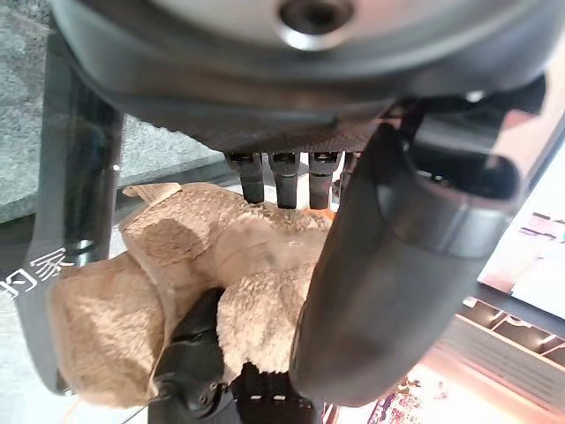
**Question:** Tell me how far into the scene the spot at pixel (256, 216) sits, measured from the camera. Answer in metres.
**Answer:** approx. 0.173m

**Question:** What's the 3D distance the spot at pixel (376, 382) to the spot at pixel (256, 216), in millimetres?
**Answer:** approx. 118mm

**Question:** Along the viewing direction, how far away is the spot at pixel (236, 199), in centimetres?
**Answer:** approx. 18.3cm

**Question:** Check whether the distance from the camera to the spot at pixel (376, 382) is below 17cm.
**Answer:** yes

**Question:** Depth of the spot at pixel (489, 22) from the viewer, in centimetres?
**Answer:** approx. 3.9cm

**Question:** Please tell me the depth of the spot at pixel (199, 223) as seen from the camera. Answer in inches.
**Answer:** approx. 6.9in

